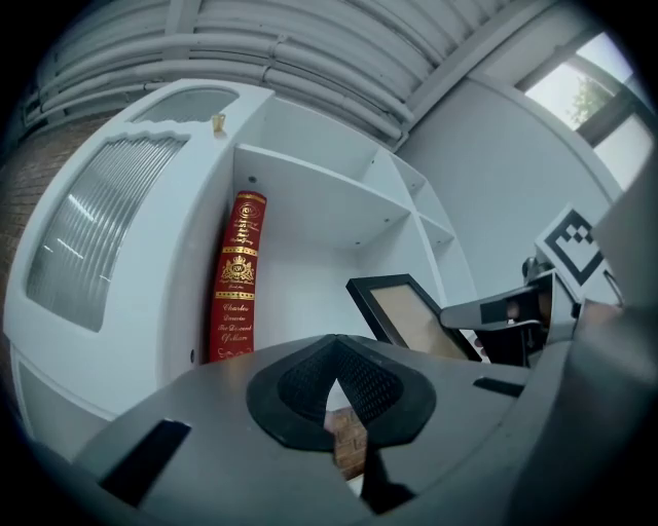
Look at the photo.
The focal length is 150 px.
In camera coordinates, the point at column 326, row 247 has a depth of 0.48 m.
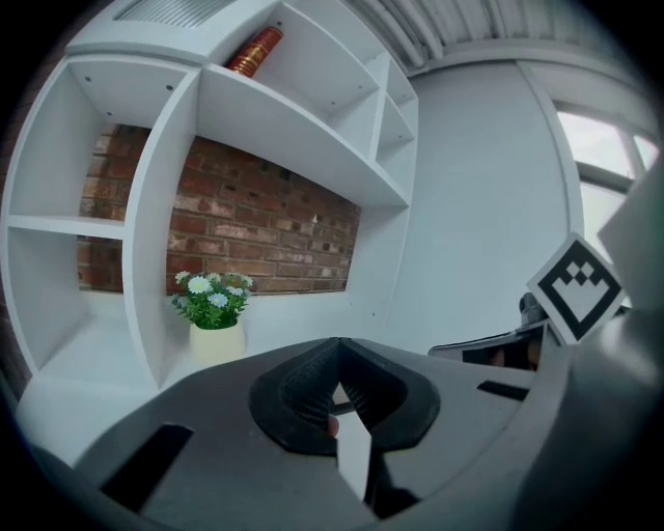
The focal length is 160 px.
In camera coordinates, the point at column 325, row 164 has a depth of 0.39 m.
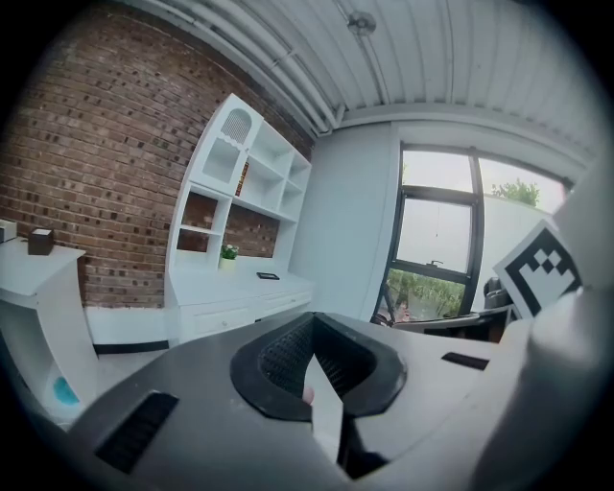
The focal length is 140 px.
In camera coordinates, the point at column 295, row 303 has a depth of 1.01 m.
